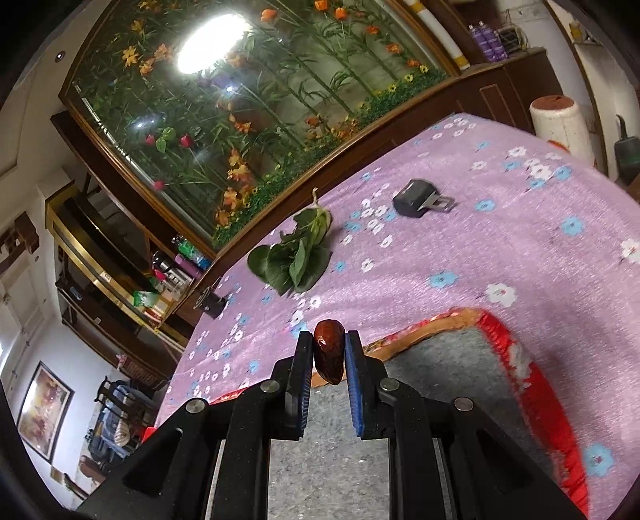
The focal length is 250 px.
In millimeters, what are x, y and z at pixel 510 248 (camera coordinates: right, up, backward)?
(149, 22, -159)

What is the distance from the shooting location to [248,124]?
106.7 cm

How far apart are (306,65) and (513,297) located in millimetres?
1328

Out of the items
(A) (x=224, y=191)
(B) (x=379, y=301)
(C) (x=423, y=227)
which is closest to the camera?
(B) (x=379, y=301)

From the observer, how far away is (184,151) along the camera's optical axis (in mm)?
1133

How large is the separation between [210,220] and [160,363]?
3116mm

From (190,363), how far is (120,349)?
3.799 m

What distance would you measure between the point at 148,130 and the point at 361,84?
49.88 inches

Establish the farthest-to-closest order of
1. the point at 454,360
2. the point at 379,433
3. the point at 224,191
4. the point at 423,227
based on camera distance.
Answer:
the point at 224,191
the point at 423,227
the point at 454,360
the point at 379,433

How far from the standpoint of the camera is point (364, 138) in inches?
40.67

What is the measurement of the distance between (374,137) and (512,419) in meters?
1.200

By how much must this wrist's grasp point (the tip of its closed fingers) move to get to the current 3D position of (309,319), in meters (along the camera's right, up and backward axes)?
(-0.022, -0.015, -0.164)

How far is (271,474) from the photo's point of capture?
16.3 cm

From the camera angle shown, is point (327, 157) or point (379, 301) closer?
point (379, 301)

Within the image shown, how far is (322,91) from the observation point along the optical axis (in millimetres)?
989

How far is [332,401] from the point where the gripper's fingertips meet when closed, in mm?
85

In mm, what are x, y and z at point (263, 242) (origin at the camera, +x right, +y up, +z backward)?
(-178, 95, -678)

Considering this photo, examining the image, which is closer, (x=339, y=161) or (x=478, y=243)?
(x=478, y=243)

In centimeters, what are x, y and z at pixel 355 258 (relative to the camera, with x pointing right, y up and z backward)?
(3.7, 2.2, -31.6)

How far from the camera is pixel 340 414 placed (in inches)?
6.70

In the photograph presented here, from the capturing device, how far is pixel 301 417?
7.0 cm

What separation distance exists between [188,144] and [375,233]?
1.353m

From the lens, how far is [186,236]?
4.682ft

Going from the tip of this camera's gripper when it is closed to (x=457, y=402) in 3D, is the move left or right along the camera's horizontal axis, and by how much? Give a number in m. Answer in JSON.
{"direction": "right", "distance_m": 0.043}

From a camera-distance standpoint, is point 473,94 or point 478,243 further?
point 473,94

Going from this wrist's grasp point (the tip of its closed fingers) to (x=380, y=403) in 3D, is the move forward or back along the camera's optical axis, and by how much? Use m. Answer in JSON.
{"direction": "back", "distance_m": 0.055}

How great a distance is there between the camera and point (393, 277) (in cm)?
23.8
